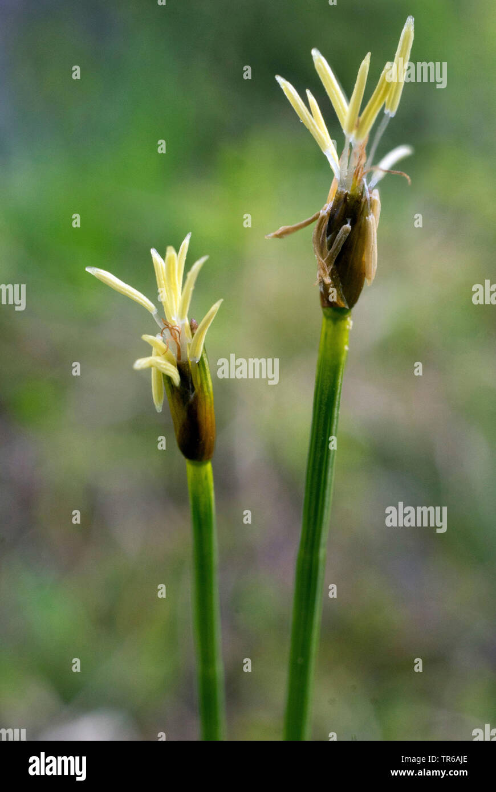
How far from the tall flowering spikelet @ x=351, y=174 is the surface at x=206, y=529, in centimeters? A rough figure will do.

about 2 centimeters

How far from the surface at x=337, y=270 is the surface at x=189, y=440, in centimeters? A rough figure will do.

about 1 centimeter

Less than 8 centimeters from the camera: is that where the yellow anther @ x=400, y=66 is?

yes

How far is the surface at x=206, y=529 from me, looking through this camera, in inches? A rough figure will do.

about 2 inches

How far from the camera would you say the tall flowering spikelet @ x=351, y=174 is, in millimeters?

about 43 millimeters

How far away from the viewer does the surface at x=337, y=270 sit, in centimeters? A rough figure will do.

about 4 centimeters

